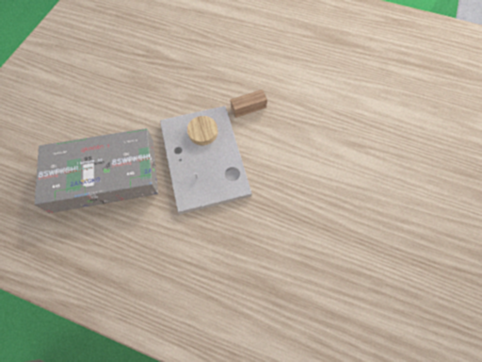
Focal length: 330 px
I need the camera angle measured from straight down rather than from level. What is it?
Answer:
24°
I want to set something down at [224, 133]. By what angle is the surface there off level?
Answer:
0°
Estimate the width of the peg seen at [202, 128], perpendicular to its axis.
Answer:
2 inches
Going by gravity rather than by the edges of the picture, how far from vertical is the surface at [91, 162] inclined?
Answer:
90°
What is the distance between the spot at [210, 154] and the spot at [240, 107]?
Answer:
3 inches
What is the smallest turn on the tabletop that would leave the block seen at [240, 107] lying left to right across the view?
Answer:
21°
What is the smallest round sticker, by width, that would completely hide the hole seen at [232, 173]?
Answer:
1 inch
